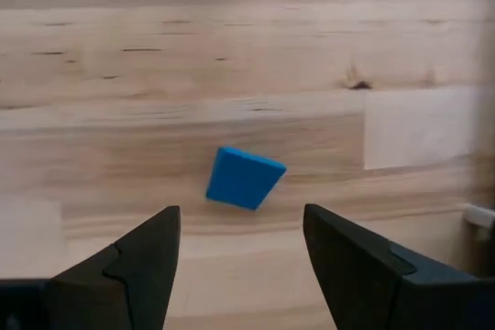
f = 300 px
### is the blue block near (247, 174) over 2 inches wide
no

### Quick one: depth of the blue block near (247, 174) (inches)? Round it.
Roughly 6 inches.

